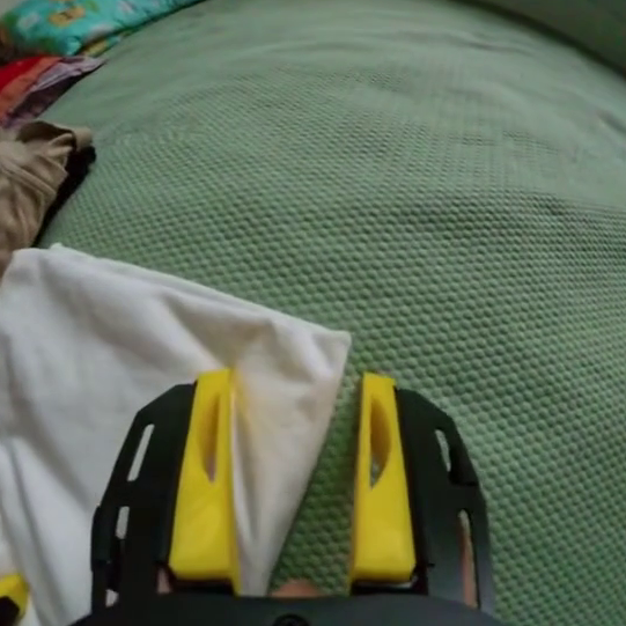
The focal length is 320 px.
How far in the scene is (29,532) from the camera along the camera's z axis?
5.28 inches

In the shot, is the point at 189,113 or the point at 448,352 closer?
the point at 448,352

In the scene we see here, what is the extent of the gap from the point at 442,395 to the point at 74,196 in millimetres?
361

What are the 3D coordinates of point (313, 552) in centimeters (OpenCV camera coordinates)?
(0.1, 12.1, 13.5)

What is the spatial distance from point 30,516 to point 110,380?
0.122 m

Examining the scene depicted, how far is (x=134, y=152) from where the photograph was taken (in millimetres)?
285

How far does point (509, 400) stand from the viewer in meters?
0.169

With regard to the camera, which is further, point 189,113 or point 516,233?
point 189,113

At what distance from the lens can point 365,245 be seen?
216mm

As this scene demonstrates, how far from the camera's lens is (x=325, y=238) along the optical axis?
0.218 metres

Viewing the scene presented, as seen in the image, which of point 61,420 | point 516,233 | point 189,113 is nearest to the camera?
point 61,420

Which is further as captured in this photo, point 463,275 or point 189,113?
point 189,113

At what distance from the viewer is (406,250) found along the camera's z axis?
0.706 ft

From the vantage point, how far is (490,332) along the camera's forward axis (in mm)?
189

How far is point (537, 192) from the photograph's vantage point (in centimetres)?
24.5

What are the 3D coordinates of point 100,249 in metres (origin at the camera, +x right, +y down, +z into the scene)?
(-0.168, -0.059, 0.227)

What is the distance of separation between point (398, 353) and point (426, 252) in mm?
77

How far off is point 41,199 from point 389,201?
0.286m

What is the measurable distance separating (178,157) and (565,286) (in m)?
0.336

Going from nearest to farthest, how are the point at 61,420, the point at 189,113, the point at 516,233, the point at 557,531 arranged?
the point at 557,531
the point at 61,420
the point at 516,233
the point at 189,113

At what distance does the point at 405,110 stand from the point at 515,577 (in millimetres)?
394

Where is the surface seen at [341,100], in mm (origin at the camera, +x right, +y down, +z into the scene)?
(30, -221, 303)

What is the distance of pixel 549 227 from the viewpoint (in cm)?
22.7
